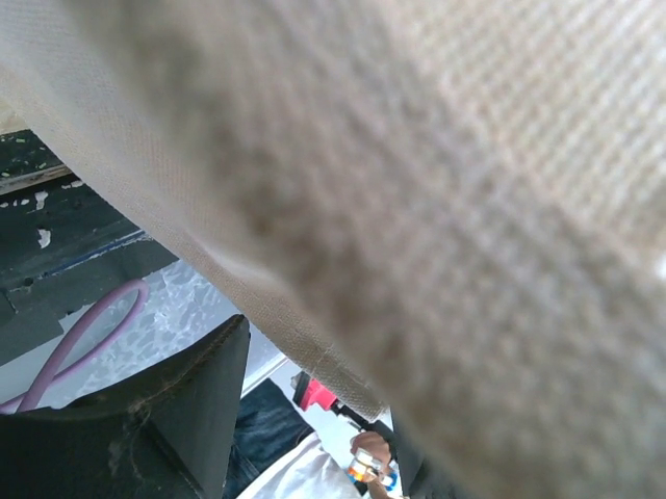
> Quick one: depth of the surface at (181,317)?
about 41.6 centimetres
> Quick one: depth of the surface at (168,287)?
about 36.6 centimetres
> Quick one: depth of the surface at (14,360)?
about 28.8 centimetres
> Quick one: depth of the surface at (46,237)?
about 24.5 centimetres
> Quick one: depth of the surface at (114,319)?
about 33.8 centimetres
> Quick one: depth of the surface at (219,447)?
about 10.8 centimetres
